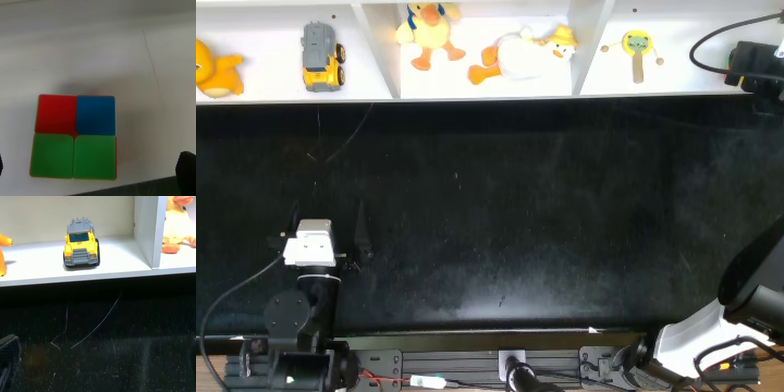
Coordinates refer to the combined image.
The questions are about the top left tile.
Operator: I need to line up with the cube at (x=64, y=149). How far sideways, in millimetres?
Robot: left 16 mm
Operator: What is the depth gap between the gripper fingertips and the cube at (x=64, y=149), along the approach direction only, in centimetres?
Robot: 1.4 cm
